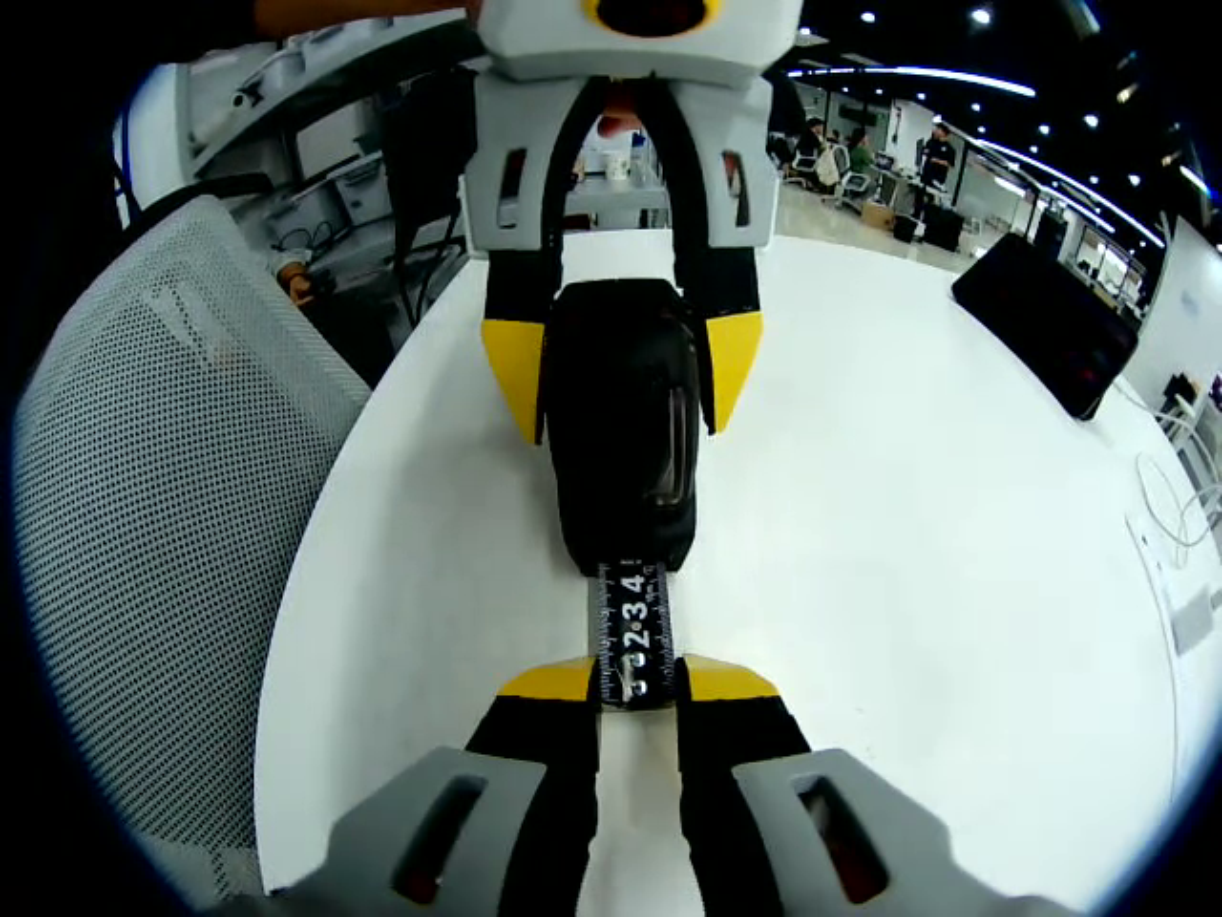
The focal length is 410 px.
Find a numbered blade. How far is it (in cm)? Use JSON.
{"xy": [634, 606], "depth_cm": 12.7}
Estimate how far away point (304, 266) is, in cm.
81.5
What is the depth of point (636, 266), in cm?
33.3
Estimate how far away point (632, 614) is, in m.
0.125
